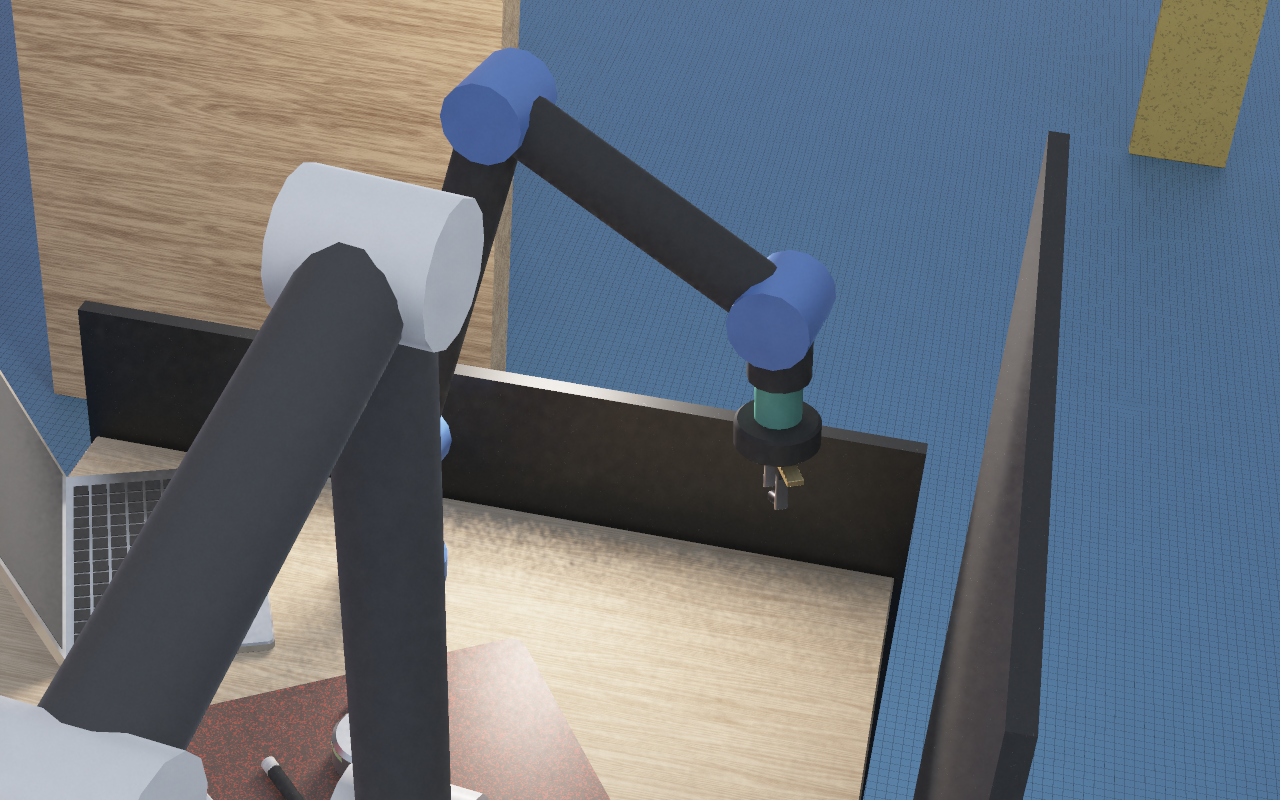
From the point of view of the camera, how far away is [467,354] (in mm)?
3549

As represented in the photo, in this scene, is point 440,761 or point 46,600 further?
point 46,600

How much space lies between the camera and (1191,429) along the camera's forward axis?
3948mm

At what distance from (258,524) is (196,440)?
0.08 meters

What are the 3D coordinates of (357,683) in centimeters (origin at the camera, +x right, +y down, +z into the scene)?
(-21.2, 21.2, 154.2)

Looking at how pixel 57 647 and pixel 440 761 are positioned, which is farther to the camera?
pixel 57 647

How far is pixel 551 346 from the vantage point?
13.226 ft

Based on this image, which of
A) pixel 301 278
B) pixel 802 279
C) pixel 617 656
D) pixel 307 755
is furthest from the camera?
pixel 617 656

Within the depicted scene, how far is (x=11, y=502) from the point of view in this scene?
203.0 centimetres

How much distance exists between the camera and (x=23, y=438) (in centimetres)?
215.0

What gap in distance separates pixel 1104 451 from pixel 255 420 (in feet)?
9.52

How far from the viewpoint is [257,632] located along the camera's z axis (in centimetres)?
206.7

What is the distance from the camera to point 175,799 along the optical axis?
103.8 cm

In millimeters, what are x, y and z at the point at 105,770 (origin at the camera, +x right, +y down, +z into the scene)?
(-261, 181, 1007)

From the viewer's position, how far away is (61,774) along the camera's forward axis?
1004 millimetres

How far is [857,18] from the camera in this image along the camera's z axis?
5443 mm

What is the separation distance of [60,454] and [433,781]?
2.20 m

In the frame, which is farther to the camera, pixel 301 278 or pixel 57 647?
pixel 57 647

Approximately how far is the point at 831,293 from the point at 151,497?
0.83 meters

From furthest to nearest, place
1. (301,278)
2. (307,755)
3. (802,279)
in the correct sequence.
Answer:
(307,755) > (802,279) > (301,278)

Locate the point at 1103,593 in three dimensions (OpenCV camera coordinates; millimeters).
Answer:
(792, 330, 3516)

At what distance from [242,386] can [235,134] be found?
2279mm

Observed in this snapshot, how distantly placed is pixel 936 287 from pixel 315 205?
3.14m
